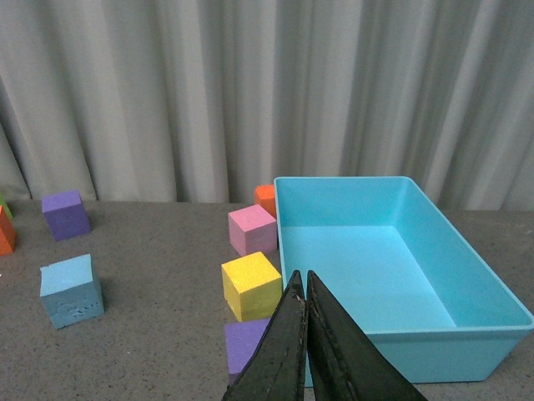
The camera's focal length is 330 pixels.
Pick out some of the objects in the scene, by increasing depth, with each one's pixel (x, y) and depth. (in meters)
purple cube: [242, 339]; 0.343 m
light blue cube: [71, 292]; 0.406 m
yellow cube: [253, 286]; 0.407 m
blue plastic bin: [426, 300]; 0.472 m
pink cube: [252, 229]; 0.514 m
orange cube: [7, 234]; 0.556 m
purple cube: [66, 216]; 0.574 m
orange cube: [264, 196]; 0.605 m
gray curtain: [162, 100]; 0.623 m

